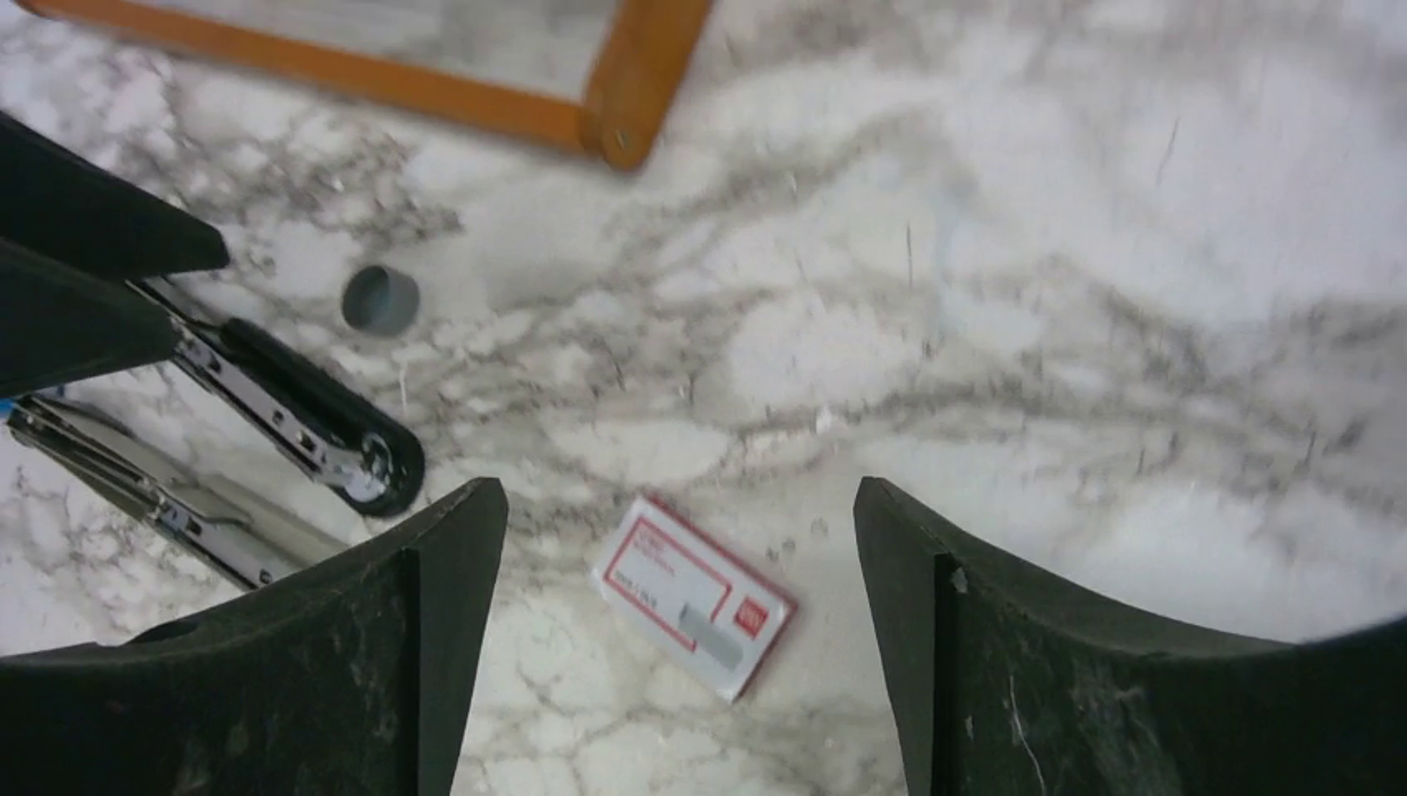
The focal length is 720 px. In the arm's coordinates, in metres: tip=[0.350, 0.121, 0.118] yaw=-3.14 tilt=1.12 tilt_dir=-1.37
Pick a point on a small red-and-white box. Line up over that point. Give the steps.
Small red-and-white box: at (691, 596)
Where the gripper would land: (811, 517)
Offset right in the picture ≈ -0.041 m
Offset up in the picture ≈ -0.026 m
Picture right, in the arm's axes = (cos(yaw), sin(yaw)) = (cos(-3.14), sin(-3.14)) = (-1.000, -0.002)
Picture up, in the arm's axes = (-sin(yaw), cos(yaw)) = (0.002, -1.000)
Move = offset right × picture right + offset up × picture up = -0.041 × (-1.000, -0.002) + (-0.026) × (0.002, -1.000) = (0.041, 0.026) m
New position = tip + move = (0.350, 0.121) + (0.041, 0.026) = (0.391, 0.147) m
Distance to move = √(0.041² + 0.026²) = 0.049 m
Already lined up (within 0.02 m)? 0.049 ≥ 0.02, so no
